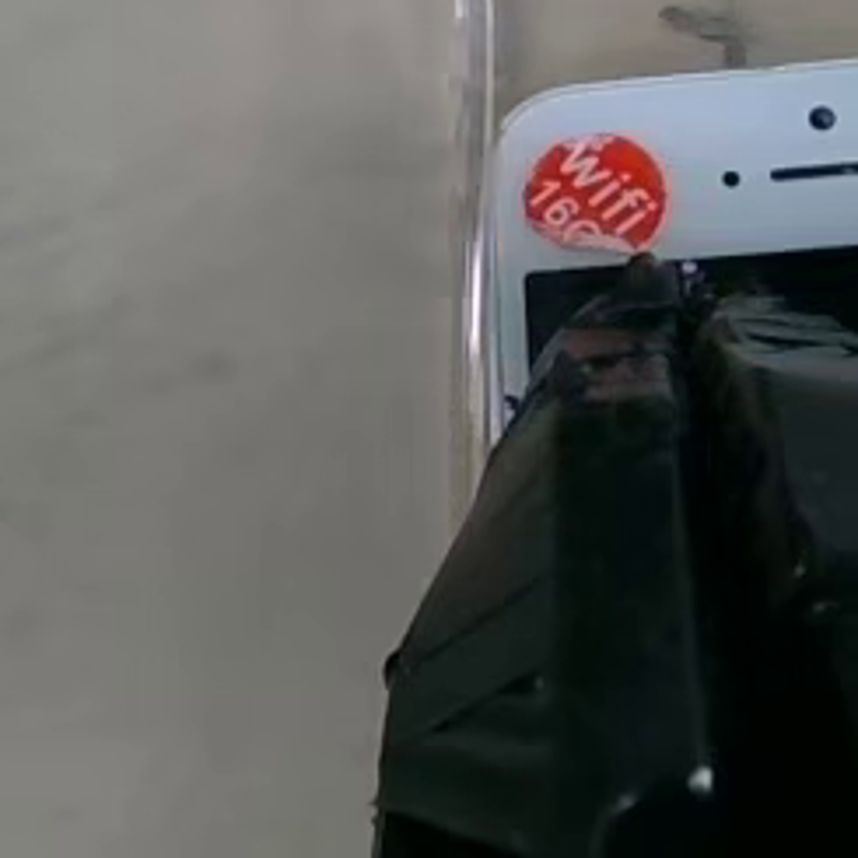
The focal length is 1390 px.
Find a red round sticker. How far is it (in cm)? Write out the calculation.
Pixel: (597, 190)
Endpoints: (527, 192), (667, 192)
Apparent span = 667 − 527 = 140 px
True span ≈ 1.1 cm
Distance from the camera = focal length × true span ÷ apparent span = 1390 × 1.1 ÷ 140 = 10.9 cm
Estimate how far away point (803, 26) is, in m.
0.117
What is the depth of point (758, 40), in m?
0.116
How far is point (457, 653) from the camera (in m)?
0.064
